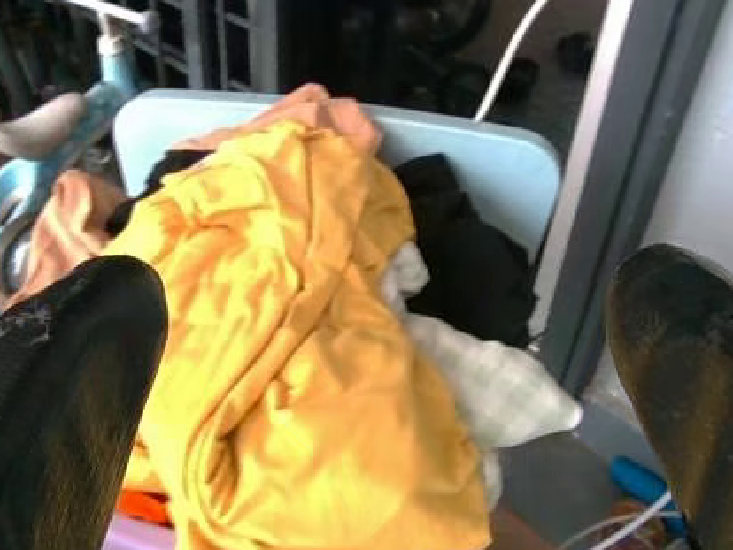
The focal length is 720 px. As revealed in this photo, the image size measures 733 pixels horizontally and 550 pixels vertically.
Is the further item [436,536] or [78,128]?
[78,128]

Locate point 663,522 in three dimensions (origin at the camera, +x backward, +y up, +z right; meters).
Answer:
(-1.018, -0.344, 0.412)

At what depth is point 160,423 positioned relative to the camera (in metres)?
0.342

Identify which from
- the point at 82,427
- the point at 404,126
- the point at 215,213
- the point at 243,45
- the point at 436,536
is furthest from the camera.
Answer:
the point at 243,45

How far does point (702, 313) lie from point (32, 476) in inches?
2.77

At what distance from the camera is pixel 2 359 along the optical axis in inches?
2.64

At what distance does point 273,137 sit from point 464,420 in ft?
0.743

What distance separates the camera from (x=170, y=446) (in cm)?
33.3

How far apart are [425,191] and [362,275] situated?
13.8 cm

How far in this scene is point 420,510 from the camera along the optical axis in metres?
0.316

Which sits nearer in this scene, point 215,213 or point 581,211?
point 215,213

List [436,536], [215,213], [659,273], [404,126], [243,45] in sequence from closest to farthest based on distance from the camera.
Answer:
[659,273], [436,536], [215,213], [404,126], [243,45]

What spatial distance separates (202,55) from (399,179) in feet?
3.121

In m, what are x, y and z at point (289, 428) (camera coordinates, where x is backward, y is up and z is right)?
(-0.331, -0.070, -0.035)

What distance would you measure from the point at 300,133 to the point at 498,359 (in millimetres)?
206

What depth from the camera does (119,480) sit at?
0.087m

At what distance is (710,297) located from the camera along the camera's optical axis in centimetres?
8.4

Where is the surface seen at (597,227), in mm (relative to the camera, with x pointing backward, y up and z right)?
(-923, 62, 295)

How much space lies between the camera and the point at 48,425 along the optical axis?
64mm

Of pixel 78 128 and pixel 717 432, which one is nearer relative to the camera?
pixel 717 432

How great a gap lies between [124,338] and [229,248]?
13.82 inches

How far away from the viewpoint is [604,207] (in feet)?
2.981

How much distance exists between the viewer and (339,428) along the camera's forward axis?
33.2cm
